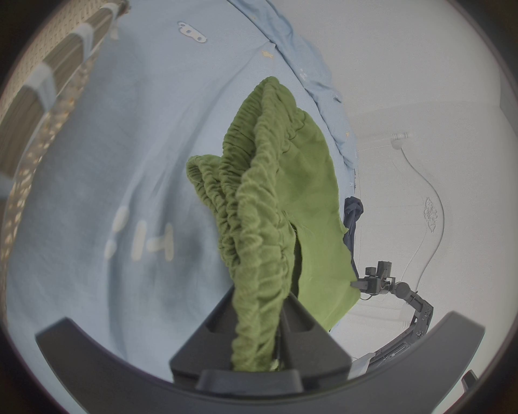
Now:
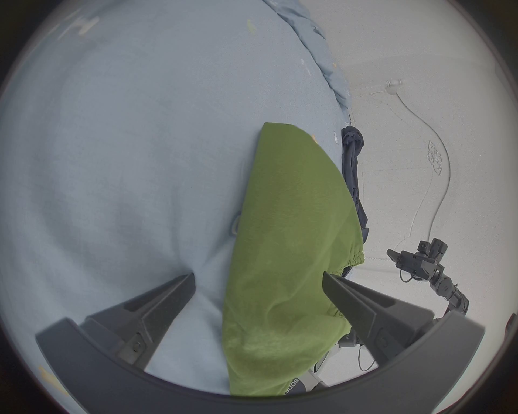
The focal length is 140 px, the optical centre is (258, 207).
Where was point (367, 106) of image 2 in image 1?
[371, 160]
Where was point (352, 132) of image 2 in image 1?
[354, 203]
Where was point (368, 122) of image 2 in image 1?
[371, 177]
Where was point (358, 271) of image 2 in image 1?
[348, 316]
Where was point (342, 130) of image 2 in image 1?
[346, 200]
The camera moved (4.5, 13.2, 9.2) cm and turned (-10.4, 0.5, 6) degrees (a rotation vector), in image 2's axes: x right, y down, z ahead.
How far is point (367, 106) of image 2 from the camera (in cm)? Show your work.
Same point in image 1: (371, 160)
Lens distortion: too large to triangulate
Estimated depth ~ 75.5 cm
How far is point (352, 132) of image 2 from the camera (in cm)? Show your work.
Same point in image 1: (354, 203)
Lens distortion: too large to triangulate
Estimated depth ~ 42.2 cm
